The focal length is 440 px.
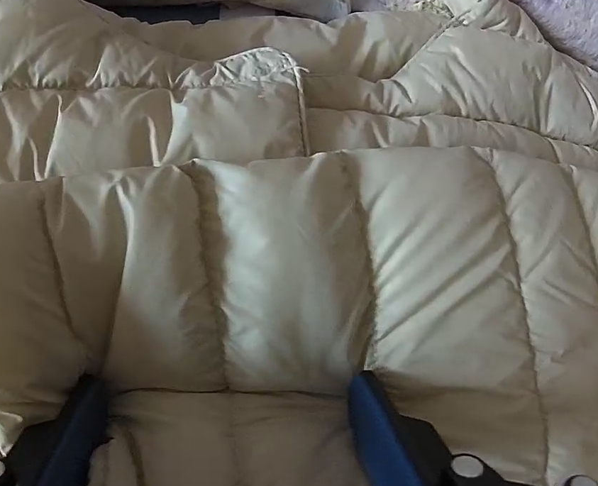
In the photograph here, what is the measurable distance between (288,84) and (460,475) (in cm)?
12.9

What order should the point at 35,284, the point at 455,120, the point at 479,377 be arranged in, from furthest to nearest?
1. the point at 455,120
2. the point at 479,377
3. the point at 35,284

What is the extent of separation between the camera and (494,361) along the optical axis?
0.12m

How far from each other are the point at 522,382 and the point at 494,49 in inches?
5.44

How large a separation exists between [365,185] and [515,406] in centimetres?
8.2

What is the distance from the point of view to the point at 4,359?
0.08 m

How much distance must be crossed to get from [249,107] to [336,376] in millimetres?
89

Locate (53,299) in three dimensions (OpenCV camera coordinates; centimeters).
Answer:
(-6.0, 1.4, 9.5)

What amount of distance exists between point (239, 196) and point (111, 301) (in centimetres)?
4.3

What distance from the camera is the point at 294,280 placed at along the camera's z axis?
11.3 centimetres

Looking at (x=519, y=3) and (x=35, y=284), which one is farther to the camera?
(x=519, y=3)

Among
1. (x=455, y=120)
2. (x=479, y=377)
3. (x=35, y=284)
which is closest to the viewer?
(x=35, y=284)

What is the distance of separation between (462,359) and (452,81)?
0.11 m

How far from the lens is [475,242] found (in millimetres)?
126

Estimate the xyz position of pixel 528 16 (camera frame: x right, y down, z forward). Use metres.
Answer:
(0.122, -0.115, 0.180)

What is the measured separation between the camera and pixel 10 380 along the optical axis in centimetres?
8.2

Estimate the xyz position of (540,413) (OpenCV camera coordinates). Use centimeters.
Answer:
(7.8, 5.1, 11.6)

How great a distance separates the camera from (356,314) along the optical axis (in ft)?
0.39

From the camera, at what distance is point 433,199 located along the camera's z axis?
0.13 meters

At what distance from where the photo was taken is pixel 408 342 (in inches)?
4.72

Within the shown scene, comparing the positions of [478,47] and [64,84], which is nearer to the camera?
[64,84]

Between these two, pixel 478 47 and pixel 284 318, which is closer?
pixel 284 318

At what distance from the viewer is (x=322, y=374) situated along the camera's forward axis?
117 millimetres
